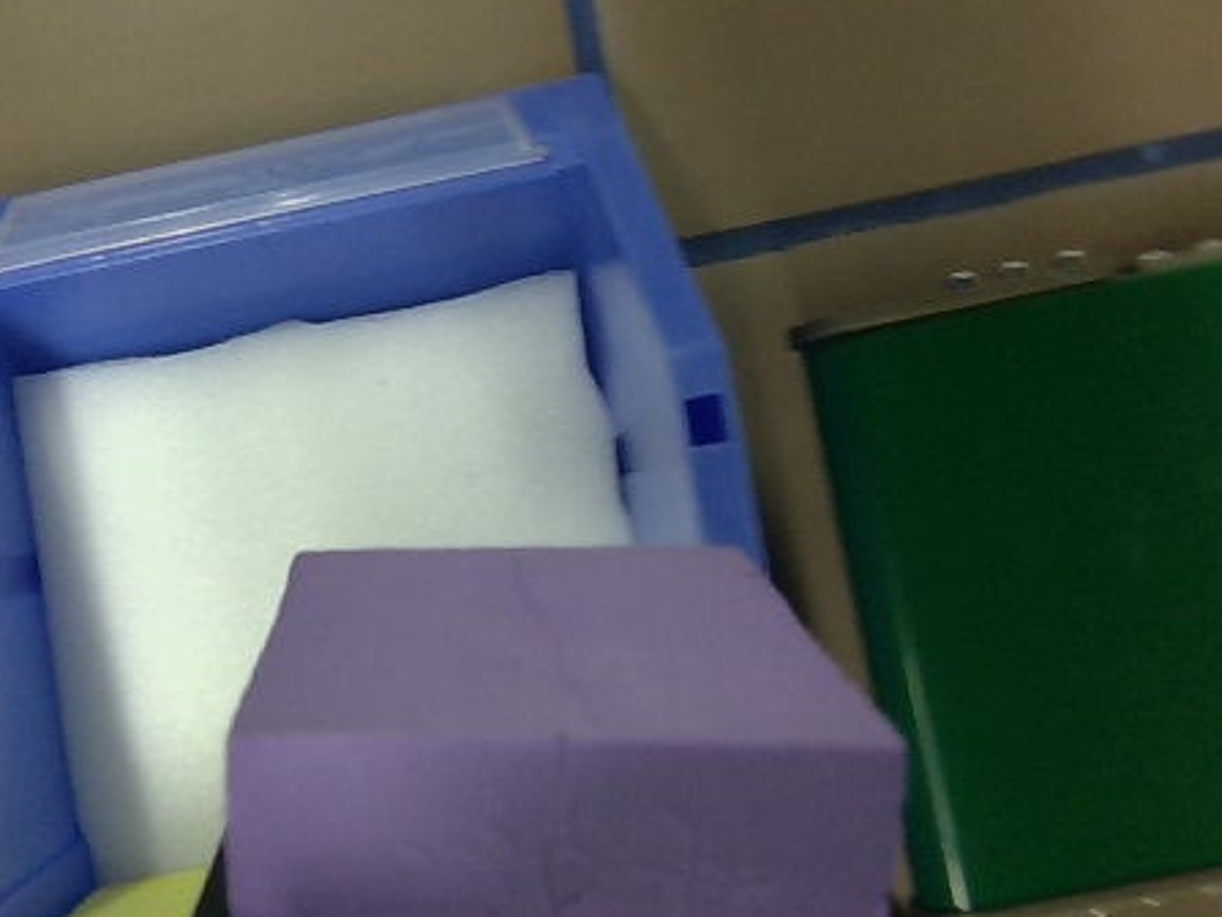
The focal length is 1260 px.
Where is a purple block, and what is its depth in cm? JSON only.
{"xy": [565, 803], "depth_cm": 11.3}
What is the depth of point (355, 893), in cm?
11.5
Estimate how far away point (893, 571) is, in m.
0.325
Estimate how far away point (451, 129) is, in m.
0.351
